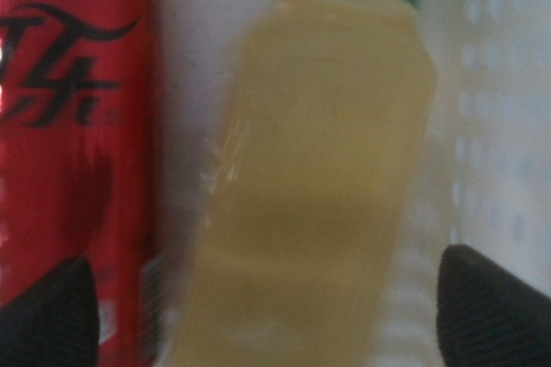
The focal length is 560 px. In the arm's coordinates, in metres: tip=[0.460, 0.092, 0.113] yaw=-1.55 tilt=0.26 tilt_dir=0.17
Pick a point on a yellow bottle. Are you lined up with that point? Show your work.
Yellow bottle: at (316, 185)
Spot straight below the gripper: (269, 232)
Error right in the image ≈ 0.014 m
Error up in the image ≈ 0.014 m
Image right, in the arm's axes = (cos(yaw), sin(yaw)) = (cos(-1.55), sin(-1.55)) = (0.021, -1.000)
Image up, in the arm's axes = (-sin(yaw), cos(yaw)) = (1.000, 0.021)
Move = error right * image right + error up * image up = 0.014 * (0.021, -1.000) + 0.014 * (1.000, 0.021) = (0.014, -0.014) m
New position = tip + move = (0.460, 0.092) + (0.014, -0.014) = (0.474, 0.078) m
Length of the move = sqrt(0.014^2 + (-0.014)^2) = 0.01980 m
Lined up (within 0.02 m)? 0.01980 < 0.02, so yes
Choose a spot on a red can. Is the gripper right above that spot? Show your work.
Red can: at (71, 139)
Spot straight below the gripper: (269, 232)
Error right in the image ≈ -0.058 m
Error up in the image ≈ 0.030 m
Image right, in the arm's axes = (cos(yaw), sin(yaw)) = (cos(-1.55), sin(-1.55)) = (0.021, -1.000)
Image up, in the arm's axes = (-sin(yaw), cos(yaw)) = (1.000, 0.021)
Move = error right * image right + error up * image up = -0.058 * (0.021, -1.000) + 0.030 * (1.000, 0.021) = (0.029, 0.059) m
New position = tip + move = (0.460, 0.092) + (0.029, 0.059) = (0.489, 0.151) m
Length of the move = sqrt(0.029^2 + 0.059^2) = 0.066 m
Lined up (within 0.02 m)? 0.066 >= 0.02, so no
